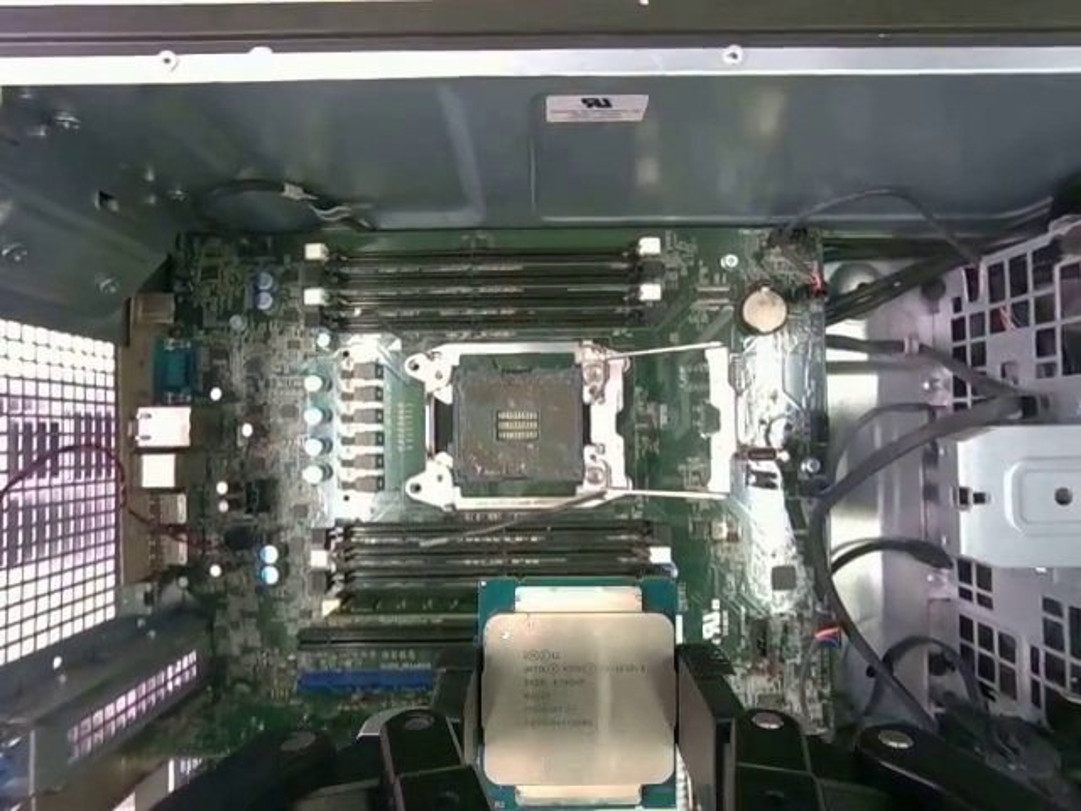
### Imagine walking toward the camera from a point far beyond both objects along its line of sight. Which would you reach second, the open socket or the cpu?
The cpu.

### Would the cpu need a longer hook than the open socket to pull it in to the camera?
No.

